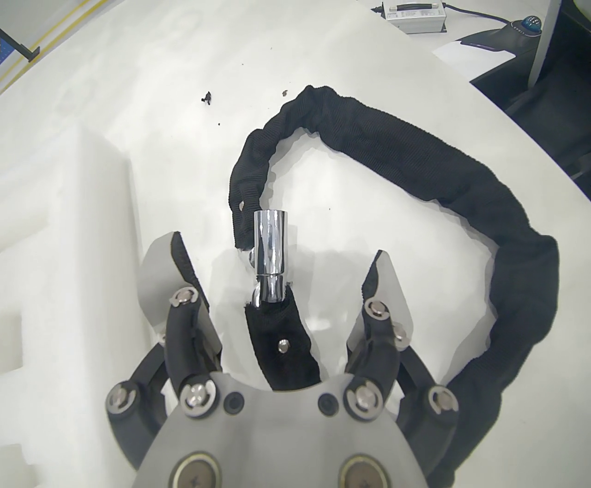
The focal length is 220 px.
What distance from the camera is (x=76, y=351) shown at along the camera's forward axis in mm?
115

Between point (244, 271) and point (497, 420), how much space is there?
16.2 cm

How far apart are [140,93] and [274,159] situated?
0.605 ft

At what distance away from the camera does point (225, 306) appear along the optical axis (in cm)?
14.6

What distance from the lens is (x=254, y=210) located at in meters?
0.137

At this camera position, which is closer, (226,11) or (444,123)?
(444,123)

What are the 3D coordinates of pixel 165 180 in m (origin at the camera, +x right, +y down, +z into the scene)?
(-0.101, -0.058, 0.187)

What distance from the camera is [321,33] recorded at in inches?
7.87

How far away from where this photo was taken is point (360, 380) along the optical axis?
0.060 metres

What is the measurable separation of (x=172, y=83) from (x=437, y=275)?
29.3 cm

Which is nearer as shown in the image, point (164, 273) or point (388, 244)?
point (164, 273)

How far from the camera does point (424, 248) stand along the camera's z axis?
0.132 meters

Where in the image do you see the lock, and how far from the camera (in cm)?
[269,231], 12.0 cm

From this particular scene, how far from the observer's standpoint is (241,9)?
23.4cm

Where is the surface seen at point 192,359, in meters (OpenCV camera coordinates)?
(-0.029, 0.036, 0.071)

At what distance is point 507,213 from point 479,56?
0.576m

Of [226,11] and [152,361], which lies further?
[226,11]

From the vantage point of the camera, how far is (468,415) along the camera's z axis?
3.63 inches
